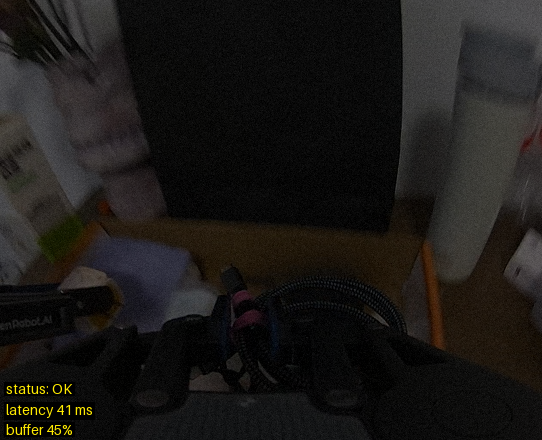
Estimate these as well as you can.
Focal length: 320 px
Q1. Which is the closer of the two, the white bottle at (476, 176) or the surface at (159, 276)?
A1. the white bottle at (476, 176)

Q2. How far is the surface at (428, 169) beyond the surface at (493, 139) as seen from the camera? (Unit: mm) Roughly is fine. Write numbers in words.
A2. one hundred eighty-six millimetres

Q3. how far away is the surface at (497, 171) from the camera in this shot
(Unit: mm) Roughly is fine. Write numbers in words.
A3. one hundred ninety-nine millimetres

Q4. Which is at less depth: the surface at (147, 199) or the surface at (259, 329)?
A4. the surface at (259, 329)

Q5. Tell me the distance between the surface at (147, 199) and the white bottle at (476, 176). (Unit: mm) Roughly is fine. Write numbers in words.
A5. three hundred seventy-three millimetres

